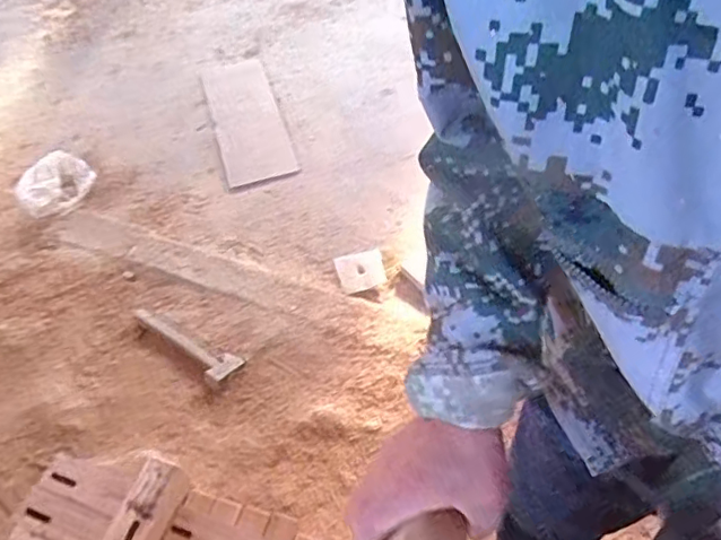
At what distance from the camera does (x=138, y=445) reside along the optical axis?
4.681 feet

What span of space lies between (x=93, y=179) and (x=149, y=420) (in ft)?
2.768

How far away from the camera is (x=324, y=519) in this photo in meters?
1.339

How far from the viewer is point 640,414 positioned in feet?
1.802

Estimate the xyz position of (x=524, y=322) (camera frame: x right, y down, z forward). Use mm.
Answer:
(119, 38, 462)

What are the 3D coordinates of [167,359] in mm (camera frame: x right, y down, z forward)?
(-476, 222, 1577)

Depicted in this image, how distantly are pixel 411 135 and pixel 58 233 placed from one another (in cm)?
111.4

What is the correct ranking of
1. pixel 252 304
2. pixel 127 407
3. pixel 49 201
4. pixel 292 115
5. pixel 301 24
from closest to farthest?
1. pixel 127 407
2. pixel 252 304
3. pixel 49 201
4. pixel 292 115
5. pixel 301 24

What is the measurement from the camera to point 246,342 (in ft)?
5.206

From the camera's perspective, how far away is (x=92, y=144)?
1.996m

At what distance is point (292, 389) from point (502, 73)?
51.86 inches

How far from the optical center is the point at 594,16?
0.267 metres

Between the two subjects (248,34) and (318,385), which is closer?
(318,385)

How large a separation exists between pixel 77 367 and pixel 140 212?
1.652 feet

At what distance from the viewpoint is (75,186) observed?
1916 millimetres

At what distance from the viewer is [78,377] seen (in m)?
1.546

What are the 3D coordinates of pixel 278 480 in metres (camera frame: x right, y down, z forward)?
(-0.177, 0.455, 1.378)

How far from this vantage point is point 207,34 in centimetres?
232.8

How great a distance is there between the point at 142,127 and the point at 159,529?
157.2 cm

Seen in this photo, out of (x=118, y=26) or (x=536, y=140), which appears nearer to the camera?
(x=536, y=140)

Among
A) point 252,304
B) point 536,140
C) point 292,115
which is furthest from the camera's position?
point 292,115

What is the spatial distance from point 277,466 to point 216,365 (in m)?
0.290

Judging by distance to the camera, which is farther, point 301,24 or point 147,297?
point 301,24
